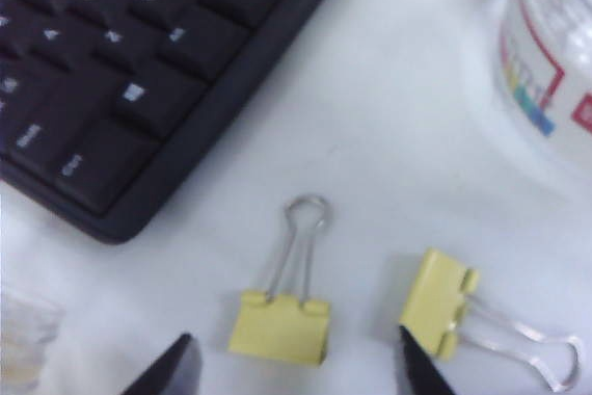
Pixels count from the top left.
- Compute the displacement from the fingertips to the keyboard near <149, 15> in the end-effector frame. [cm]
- Left by 5.7 centimeters; up by 4.3 centimeters; forward by 9.8 centimeters
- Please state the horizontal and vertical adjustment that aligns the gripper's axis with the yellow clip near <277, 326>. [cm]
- Left by 0.8 centimeters; down by 2.4 centimeters
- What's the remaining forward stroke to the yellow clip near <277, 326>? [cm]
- Approximately 2.5 centimeters
